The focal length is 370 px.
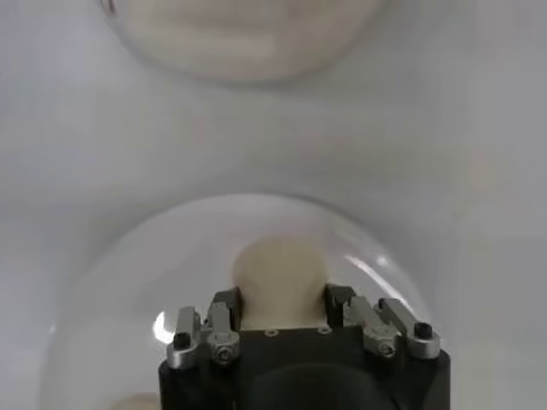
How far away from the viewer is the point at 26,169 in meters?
0.298

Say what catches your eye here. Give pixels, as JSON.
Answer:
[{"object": "bun", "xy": [280, 284]}]

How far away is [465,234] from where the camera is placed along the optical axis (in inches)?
13.60

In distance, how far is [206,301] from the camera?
0.981 feet

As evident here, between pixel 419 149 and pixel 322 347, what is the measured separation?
25.7 cm

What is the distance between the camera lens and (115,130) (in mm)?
313

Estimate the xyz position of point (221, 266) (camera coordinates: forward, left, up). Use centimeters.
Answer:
(30.1, 4.3, -5.1)

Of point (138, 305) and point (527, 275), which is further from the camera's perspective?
point (527, 275)

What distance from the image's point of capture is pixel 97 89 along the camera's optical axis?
31.4 centimetres

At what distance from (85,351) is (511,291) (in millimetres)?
379

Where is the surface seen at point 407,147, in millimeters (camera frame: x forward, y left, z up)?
(349, -126, 54)

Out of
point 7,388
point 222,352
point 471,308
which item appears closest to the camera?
point 222,352

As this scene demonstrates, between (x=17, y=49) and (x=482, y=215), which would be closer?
(x=17, y=49)

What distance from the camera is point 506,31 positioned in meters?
0.375

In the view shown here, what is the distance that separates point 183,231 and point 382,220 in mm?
178

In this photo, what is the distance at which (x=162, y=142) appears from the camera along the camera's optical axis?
31.8 cm

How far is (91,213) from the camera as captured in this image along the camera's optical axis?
30.2cm

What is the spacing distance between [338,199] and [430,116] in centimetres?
12.4
